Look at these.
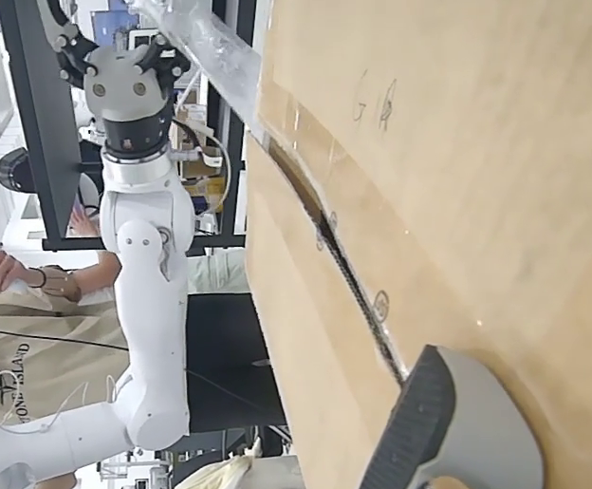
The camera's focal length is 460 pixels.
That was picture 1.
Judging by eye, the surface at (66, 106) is 91.3 centimetres from the camera.
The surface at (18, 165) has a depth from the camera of 162.8 centimetres.
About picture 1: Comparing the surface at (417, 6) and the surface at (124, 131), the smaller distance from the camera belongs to the surface at (417, 6).
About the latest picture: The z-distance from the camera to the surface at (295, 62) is 25.9 centimetres.
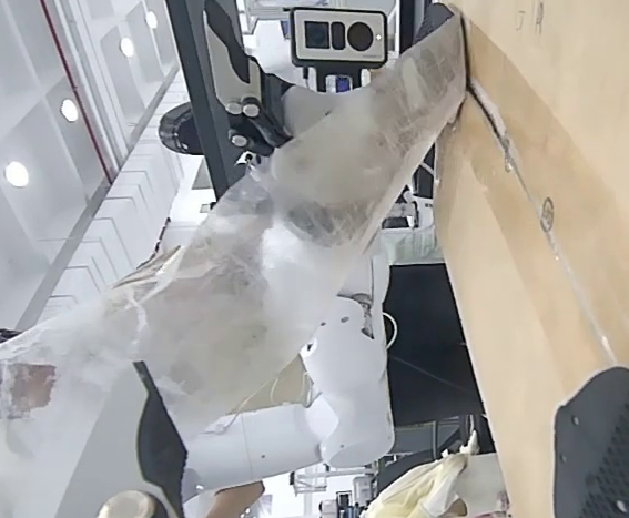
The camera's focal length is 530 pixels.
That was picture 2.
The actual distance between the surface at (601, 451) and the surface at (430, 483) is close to 143.1 centimetres.
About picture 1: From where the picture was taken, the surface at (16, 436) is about 53.8 centimetres away.
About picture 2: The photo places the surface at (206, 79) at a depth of 80.7 centimetres.
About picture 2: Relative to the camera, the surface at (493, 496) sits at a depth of 131.5 centimetres.
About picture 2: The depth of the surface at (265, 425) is 64.9 centimetres.
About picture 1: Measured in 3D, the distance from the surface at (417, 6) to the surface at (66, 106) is 93.2 centimetres.
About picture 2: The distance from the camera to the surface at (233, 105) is 29.9 centimetres.
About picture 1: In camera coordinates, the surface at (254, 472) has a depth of 133.1 centimetres.
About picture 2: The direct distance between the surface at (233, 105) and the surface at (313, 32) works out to 11.4 centimetres.
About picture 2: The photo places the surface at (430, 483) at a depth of 135.8 centimetres.
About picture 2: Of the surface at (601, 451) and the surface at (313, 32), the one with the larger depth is the surface at (313, 32).
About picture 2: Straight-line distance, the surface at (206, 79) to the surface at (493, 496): 118.1 centimetres.
